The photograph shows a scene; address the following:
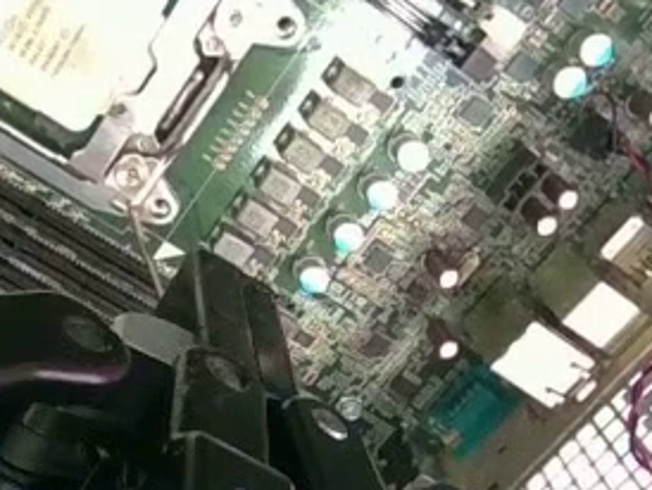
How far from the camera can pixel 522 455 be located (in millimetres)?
269

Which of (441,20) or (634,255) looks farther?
(634,255)

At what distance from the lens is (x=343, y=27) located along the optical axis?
0.249 meters

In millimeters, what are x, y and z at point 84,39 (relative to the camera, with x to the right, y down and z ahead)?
(-59, -50, 230)

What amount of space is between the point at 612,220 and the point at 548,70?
44 mm

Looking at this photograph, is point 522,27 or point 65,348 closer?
point 65,348

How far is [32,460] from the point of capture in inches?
4.00

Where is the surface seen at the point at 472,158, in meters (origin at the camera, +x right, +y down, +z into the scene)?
(0.038, -0.022, 0.267)

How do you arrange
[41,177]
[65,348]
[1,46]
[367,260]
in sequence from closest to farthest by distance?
1. [65,348]
2. [1,46]
3. [41,177]
4. [367,260]

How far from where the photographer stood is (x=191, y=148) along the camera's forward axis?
0.253 m

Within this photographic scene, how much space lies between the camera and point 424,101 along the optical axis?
25.9cm

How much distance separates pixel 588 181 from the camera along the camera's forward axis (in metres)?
0.274

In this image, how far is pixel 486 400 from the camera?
0.285 meters

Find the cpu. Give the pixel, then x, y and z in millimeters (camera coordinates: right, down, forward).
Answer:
[51,20], at (-66, -55, 227)

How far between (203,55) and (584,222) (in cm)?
11.5

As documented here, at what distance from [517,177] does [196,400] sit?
0.166 metres

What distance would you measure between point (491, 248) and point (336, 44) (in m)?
0.073

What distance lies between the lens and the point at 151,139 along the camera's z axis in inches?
9.75
